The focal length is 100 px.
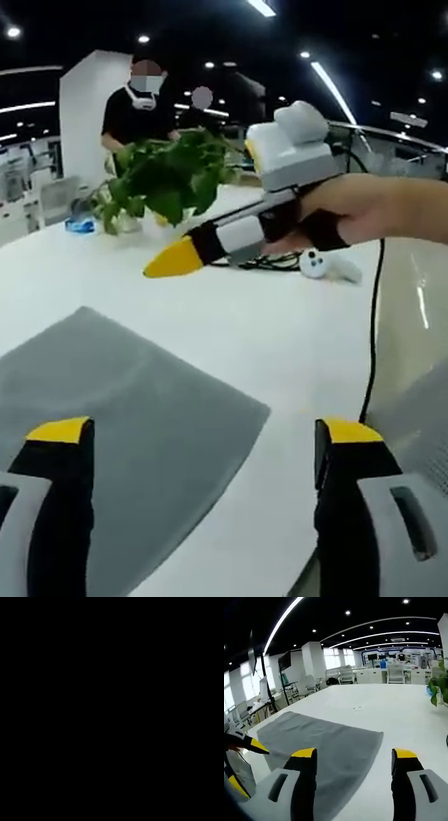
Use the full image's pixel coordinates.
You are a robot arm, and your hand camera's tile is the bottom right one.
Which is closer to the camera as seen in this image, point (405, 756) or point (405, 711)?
point (405, 756)

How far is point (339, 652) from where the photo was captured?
19.587 ft

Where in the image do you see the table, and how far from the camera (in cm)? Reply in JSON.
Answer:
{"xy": [393, 704], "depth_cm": 46.4}

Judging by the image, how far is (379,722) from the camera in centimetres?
36.6

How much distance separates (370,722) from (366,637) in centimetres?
548.4

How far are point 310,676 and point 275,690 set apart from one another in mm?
1474

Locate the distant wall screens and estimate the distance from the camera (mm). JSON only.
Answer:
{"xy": [401, 655], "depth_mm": 4197}

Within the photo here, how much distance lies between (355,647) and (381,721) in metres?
6.949

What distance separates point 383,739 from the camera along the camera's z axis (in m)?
0.275

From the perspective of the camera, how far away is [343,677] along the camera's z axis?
2.980m

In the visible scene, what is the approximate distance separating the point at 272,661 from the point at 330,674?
3470 mm

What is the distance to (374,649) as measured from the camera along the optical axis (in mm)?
5364

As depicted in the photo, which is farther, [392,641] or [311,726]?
[392,641]

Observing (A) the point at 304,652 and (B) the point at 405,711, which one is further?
(A) the point at 304,652

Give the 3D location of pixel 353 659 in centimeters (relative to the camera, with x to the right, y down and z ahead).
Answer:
(109.4, -335.9, 601.4)

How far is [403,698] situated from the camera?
49.3cm

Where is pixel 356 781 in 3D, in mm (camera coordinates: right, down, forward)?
(39, 168, 180)

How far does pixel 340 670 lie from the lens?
295.9cm

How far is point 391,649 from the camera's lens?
4.817m
